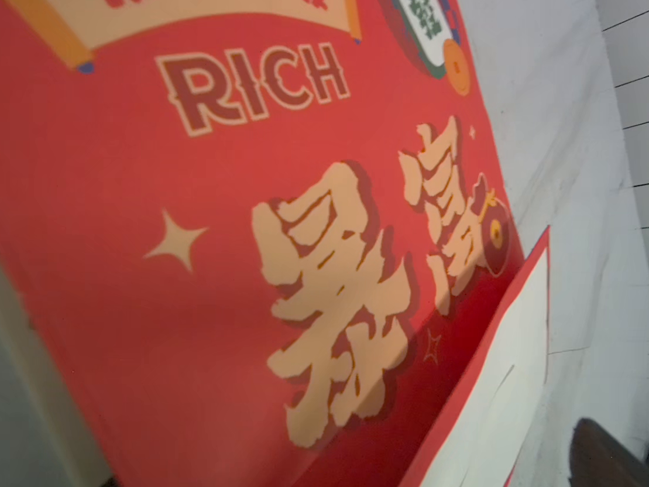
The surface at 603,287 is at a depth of 0.369m.
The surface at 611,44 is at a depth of 0.498m.
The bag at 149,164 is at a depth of 0.089m.
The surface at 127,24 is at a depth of 0.086m.
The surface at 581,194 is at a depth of 0.351m.
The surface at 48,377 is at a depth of 0.092m.
